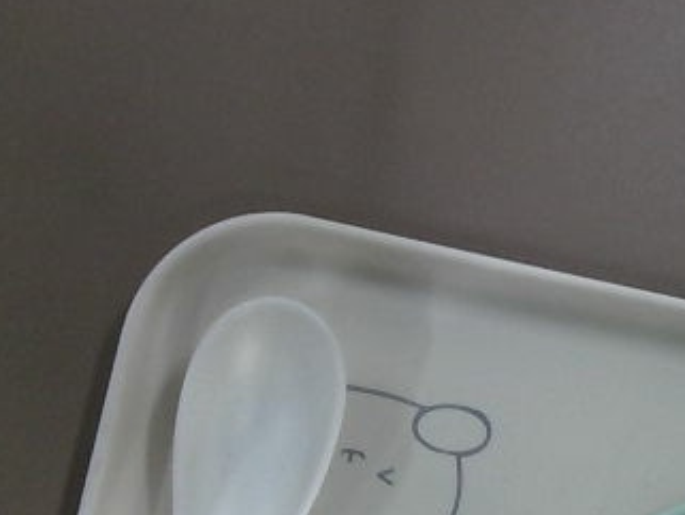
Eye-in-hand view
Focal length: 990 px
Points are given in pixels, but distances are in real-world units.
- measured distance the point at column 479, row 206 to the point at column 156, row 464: 10 centimeters
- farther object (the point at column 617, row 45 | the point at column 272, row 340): the point at column 617, row 45
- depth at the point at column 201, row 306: 24 centimeters
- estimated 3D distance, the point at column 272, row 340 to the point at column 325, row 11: 9 centimeters
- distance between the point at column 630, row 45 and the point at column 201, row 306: 13 centimeters
